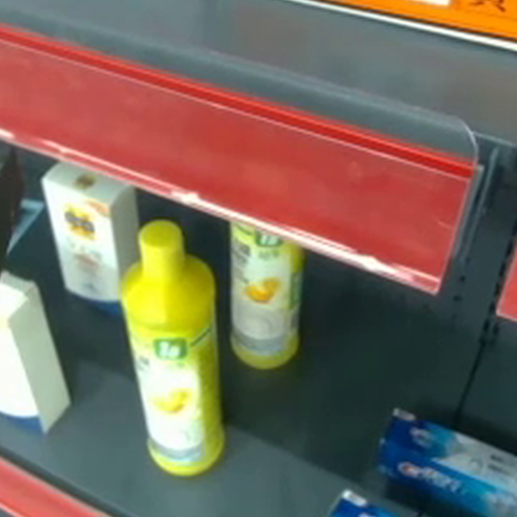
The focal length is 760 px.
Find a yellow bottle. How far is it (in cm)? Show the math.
Pixel: (167, 285)
Edges: (131, 351), (219, 344)
Apparent size = √((219 − 131)² + (351 − 344)²) = 88 px
Physical size ≈ 5.7 cm
Depth = focal length × physical size ÷ apparent size = 760 × 5.7 ÷ 88 = 49.2 cm
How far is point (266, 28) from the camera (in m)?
0.264
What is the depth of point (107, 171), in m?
0.270
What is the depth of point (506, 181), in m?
0.219
